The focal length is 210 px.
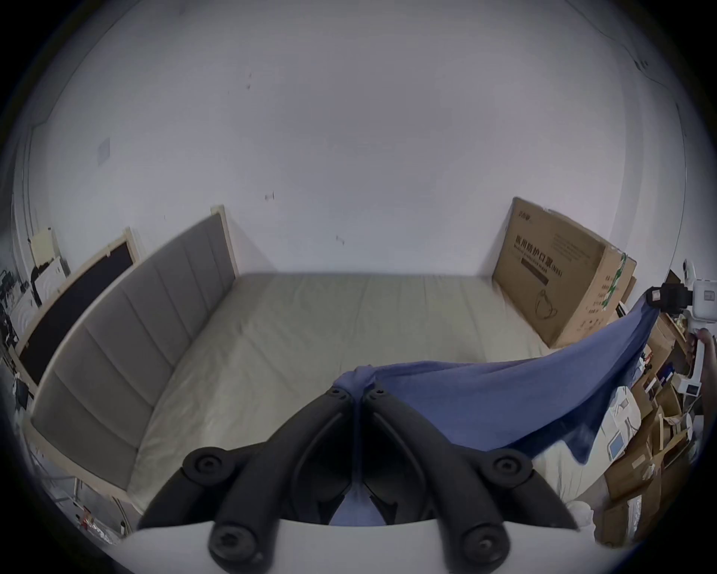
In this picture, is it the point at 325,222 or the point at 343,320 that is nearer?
the point at 343,320

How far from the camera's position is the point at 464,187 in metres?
0.874

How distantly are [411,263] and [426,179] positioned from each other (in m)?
0.439

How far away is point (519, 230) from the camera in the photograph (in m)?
0.886

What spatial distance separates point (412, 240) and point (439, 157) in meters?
0.432

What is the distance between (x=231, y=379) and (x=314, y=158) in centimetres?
90.6

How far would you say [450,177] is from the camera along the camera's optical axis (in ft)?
2.793

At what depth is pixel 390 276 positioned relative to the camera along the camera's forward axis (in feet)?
3.534

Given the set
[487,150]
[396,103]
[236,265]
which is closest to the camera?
[396,103]

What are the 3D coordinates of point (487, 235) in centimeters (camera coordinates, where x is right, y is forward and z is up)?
(71.1, 101.5, 28.7)

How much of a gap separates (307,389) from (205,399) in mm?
320

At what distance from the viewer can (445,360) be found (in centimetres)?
64.1

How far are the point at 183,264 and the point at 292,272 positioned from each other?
56.2 centimetres

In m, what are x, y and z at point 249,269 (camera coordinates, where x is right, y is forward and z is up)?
(-0.611, 1.079, 0.102)

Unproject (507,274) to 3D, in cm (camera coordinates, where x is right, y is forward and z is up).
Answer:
(83.7, 100.9, 7.8)

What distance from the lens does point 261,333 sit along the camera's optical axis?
0.714 metres

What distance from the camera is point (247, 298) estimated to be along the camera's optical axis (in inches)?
34.65

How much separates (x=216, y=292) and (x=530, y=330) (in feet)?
4.737

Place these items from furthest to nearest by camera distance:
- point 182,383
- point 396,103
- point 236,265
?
1. point 236,265
2. point 396,103
3. point 182,383

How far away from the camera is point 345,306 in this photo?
865mm

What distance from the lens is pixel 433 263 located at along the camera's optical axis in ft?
3.625

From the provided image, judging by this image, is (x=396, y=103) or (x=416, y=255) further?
(x=416, y=255)
